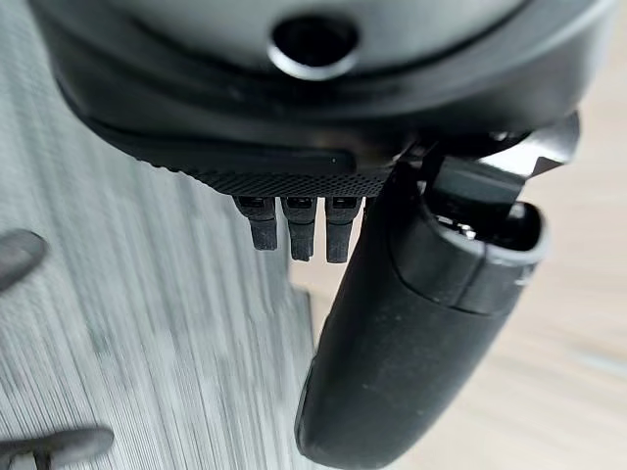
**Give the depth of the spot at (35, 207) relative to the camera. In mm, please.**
443 mm

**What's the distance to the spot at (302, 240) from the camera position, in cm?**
17.3 cm

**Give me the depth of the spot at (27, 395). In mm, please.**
461 mm

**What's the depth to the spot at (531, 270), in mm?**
56 mm

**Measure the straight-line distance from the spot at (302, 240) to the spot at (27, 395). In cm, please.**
59.2 cm

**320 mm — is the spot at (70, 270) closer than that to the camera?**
no

